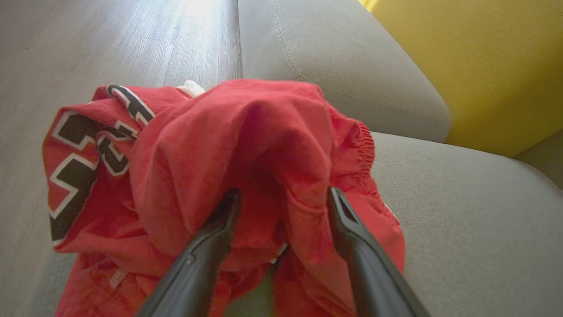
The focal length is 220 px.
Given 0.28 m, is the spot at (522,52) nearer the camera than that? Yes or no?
No

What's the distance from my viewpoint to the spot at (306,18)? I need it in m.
0.618 m

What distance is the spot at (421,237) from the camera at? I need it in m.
0.258 m

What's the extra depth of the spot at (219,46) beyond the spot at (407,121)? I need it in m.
0.505 m

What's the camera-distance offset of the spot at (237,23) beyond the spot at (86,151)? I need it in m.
1.162 m

